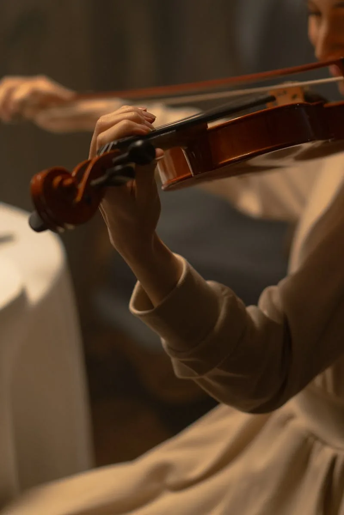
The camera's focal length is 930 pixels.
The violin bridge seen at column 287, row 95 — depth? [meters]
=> 1.038 meters
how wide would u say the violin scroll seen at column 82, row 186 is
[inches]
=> 1.8 inches
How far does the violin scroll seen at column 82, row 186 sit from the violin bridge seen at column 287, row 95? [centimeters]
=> 35.9 centimeters
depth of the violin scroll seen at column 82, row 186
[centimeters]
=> 76.6 centimeters
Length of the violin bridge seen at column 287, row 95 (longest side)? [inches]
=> 1.7 inches
